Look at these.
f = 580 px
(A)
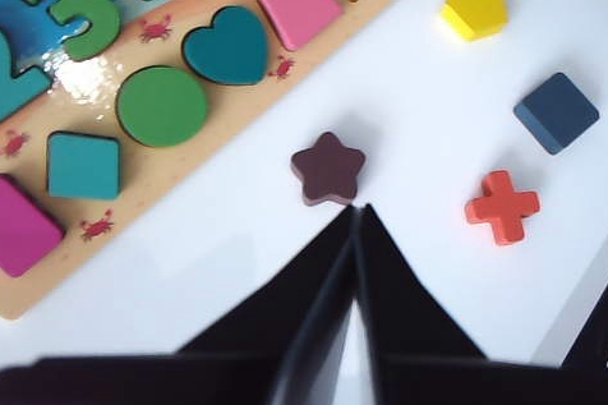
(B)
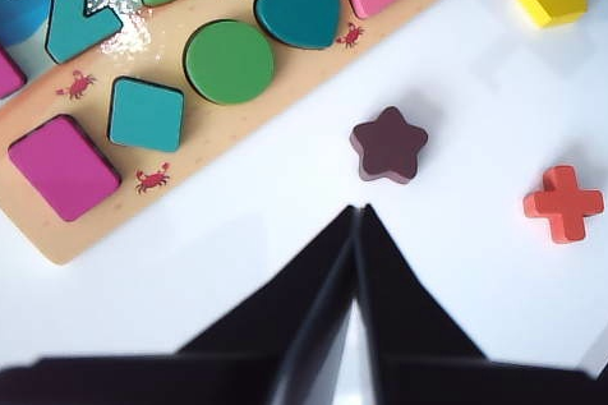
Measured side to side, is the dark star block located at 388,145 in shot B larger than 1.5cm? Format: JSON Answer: {"answer": true}
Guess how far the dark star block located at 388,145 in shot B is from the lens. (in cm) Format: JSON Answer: {"answer_cm": 26}
